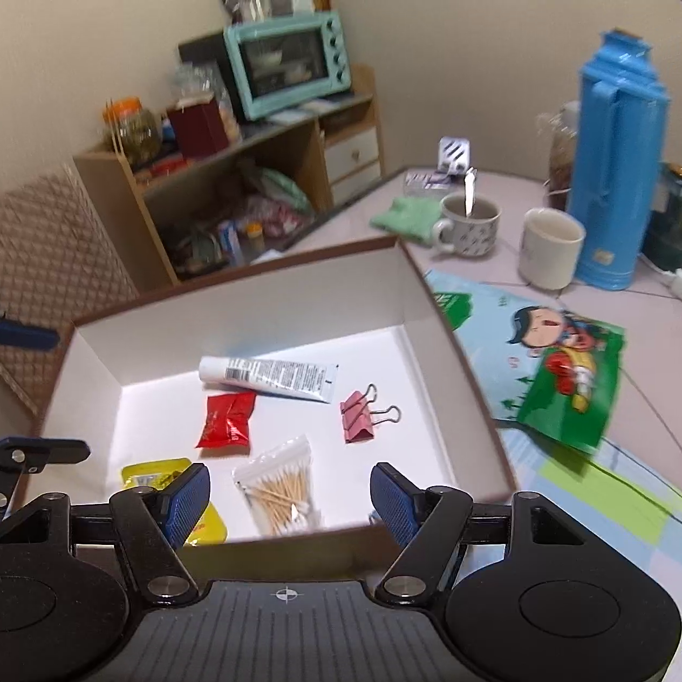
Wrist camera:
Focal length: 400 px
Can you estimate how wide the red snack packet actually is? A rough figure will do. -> 4 centimetres
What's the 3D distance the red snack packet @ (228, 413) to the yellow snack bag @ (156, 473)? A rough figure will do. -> 9 centimetres
